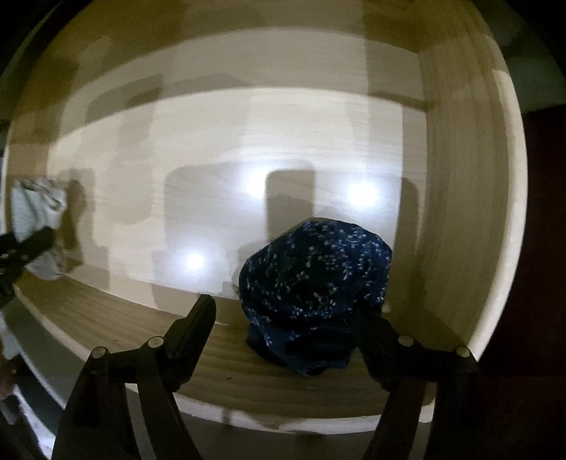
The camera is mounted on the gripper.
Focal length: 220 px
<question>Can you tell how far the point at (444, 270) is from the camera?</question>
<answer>Approximately 86 millimeters</answer>
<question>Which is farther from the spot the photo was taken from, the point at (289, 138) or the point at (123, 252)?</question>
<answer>The point at (123, 252)</answer>
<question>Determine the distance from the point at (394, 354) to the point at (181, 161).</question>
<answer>Approximately 137 millimeters</answer>
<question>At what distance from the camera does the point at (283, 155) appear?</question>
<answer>Approximately 105 millimeters</answer>
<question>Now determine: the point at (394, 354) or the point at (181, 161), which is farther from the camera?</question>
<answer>The point at (181, 161)</answer>
